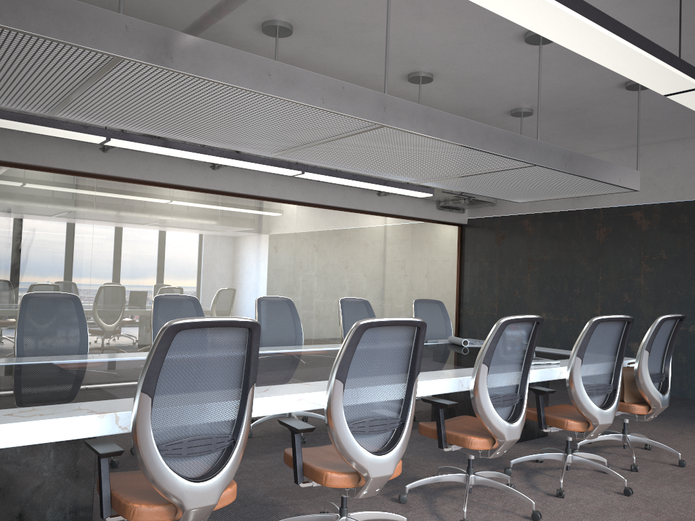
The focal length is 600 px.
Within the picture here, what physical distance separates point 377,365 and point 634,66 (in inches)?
78.2

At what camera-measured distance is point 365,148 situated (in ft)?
14.7

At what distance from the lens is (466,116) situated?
23.5ft

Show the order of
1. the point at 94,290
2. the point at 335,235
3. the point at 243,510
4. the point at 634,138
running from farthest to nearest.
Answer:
1. the point at 335,235
2. the point at 634,138
3. the point at 94,290
4. the point at 243,510

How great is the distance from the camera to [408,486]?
362 cm

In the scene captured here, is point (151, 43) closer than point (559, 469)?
Yes

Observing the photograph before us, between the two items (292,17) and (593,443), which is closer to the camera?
(292,17)

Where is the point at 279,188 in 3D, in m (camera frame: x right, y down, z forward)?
(-0.93, -0.99, 8.22)

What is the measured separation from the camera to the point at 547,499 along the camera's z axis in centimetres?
376

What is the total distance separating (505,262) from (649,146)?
2.79 metres

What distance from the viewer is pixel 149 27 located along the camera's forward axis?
2.81 metres

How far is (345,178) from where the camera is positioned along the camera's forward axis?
6.72m

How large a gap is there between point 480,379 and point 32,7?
280 centimetres

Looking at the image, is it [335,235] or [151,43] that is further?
[335,235]

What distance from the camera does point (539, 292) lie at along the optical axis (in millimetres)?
9435

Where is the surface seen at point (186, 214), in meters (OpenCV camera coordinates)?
(-2.01, -0.57, 7.52)

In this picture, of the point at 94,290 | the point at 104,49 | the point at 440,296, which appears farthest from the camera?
the point at 440,296

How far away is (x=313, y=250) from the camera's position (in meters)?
8.72

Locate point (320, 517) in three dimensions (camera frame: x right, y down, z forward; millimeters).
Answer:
(-130, 1246, 2920)

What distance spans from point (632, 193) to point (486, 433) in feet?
20.0

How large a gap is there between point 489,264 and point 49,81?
8160 mm

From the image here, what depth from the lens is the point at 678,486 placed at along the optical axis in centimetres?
412

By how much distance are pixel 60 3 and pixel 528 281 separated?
827cm
